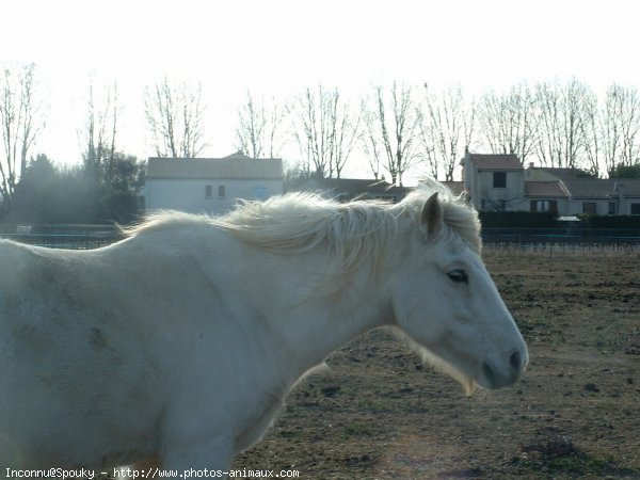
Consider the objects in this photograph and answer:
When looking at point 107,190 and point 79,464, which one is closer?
point 79,464

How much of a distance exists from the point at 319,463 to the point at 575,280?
1589cm

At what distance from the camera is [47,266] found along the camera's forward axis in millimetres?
3080

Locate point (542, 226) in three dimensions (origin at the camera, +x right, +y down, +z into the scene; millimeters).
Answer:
(15134, -907, 49125)

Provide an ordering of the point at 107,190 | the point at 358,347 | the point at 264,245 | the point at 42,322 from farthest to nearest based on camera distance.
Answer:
the point at 107,190 → the point at 358,347 → the point at 264,245 → the point at 42,322

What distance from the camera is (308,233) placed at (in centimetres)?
359

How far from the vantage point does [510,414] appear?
649cm

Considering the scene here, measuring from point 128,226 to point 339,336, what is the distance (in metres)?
1.27

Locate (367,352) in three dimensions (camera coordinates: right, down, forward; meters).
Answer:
(0.61, 1.45, 9.30)

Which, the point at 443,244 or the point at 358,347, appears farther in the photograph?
the point at 358,347

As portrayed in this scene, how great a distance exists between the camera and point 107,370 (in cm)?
299

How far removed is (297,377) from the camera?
352 cm

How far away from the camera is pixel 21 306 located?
2.91 meters

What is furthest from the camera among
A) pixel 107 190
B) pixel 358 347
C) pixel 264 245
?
pixel 107 190

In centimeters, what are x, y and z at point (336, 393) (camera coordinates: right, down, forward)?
(17, 154, 727)

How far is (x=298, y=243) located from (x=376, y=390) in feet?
13.5

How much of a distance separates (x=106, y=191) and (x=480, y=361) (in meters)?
47.9

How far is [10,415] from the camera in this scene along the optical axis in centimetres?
279

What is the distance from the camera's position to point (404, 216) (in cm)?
374

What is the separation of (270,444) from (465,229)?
9.41 feet

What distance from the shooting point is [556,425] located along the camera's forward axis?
6180 millimetres

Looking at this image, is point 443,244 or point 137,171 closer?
point 443,244

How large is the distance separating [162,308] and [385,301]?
3.74 ft
